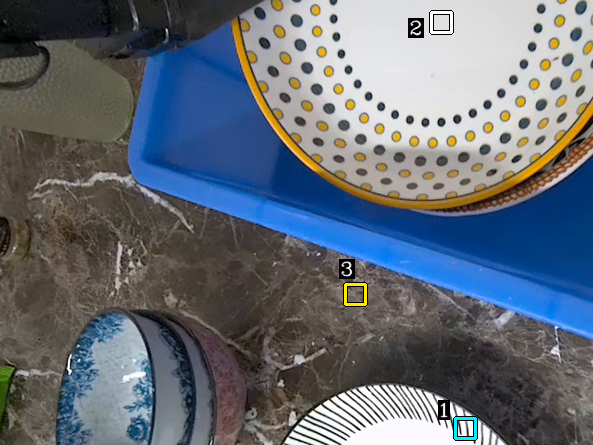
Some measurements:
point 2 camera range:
27.5 cm
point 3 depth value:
34.0 cm
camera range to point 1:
24.9 cm
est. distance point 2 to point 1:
20.5 cm
